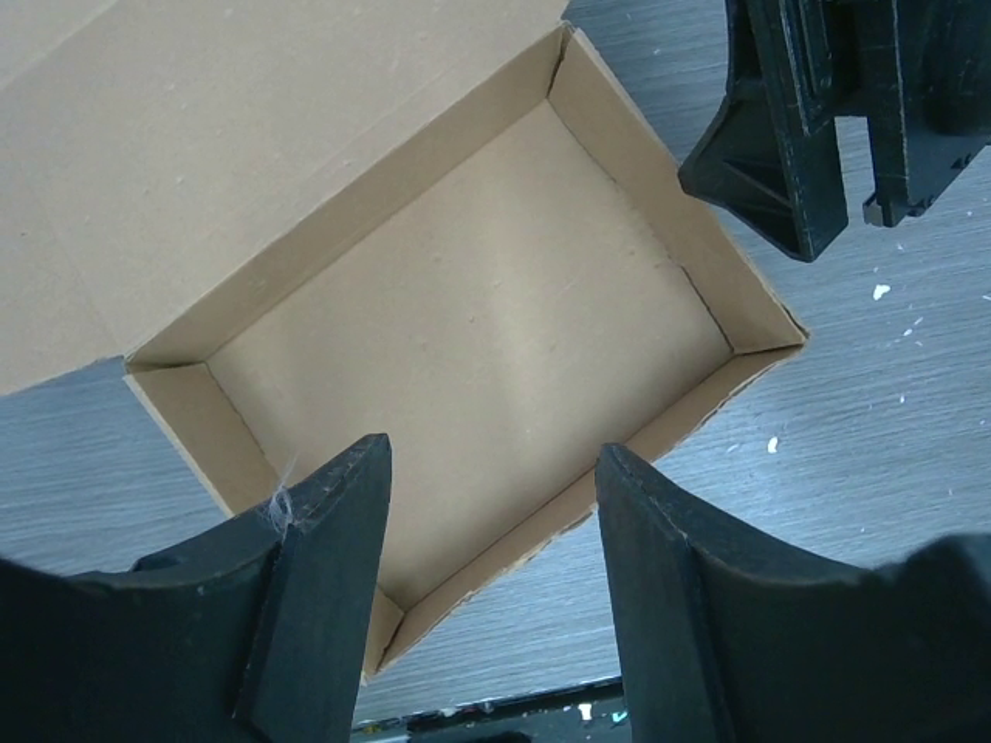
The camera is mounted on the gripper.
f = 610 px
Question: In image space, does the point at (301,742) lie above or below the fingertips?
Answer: below

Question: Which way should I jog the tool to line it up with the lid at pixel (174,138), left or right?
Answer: left

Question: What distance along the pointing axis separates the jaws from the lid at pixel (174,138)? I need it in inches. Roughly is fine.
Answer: 7 inches

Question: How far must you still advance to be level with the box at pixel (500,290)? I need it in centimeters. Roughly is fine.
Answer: 17 centimeters

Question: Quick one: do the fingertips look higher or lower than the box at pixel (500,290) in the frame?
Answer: lower

